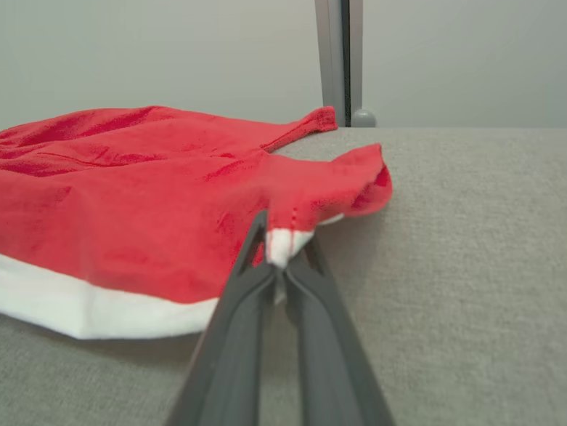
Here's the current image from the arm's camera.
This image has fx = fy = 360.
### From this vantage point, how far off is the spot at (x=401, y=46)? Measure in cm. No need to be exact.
49 centimeters

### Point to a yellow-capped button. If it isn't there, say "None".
None

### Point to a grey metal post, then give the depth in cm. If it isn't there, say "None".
(x=337, y=30), 51 centimeters

